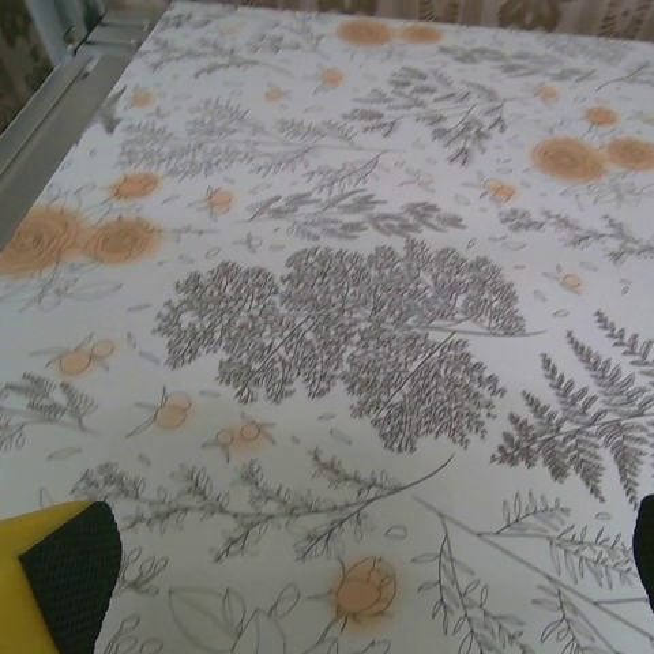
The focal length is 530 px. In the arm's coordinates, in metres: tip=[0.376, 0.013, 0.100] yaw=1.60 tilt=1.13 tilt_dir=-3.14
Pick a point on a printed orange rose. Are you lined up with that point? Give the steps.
Printed orange rose: pixel (42, 239)
Where the gripper would land, going straight down: (359, 616)
Error right in the image: about -0.150 m
Error up in the image: about 0.156 m
Image right, in the arm's axes = (cos(yaw), sin(yaw)) = (cos(1.60), sin(1.60)) = (-0.029, 1.000)
Image up, in the arm's axes = (-sin(yaw), cos(yaw)) = (-1.000, -0.029)
Move = error right * image right + error up * image up = -0.150 * (-0.029, 1.000) + 0.156 * (-1.000, -0.029) = (-0.152, -0.155) m
Goal = tip + move = (0.376, 0.013) + (-0.152, -0.155) = (0.224, -0.142) m
Distance to move = sqrt((-0.152)^2 + (-0.155)^2) = 0.217 m
Lined up (within 0.02 m)? 0.217 >= 0.02, so no
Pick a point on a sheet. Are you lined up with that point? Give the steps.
Sheet: pixel (374, 305)
Where the gripper would land, going straight down: (359, 616)
Error right in the image: about 0.006 m
Error up in the image: about 0.121 m
Image right, in the arm's axes = (cos(yaw), sin(yaw)) = (cos(1.60), sin(1.60)) = (-0.029, 1.000)
Image up, in the arm's axes = (-sin(yaw), cos(yaw)) = (-1.000, -0.029)
Move = error right * image right + error up * image up = 0.006 * (-0.029, 1.000) + 0.121 * (-1.000, -0.029) = (-0.121, 0.002) m
Goal = tip + move = (0.376, 0.013) + (-0.121, 0.002) = (0.255, 0.015) m
Distance to move = sqrt((-0.121)^2 + 0.002^2) = 0.121 m
Lined up (within 0.02 m)? 0.121 >= 0.02, so no
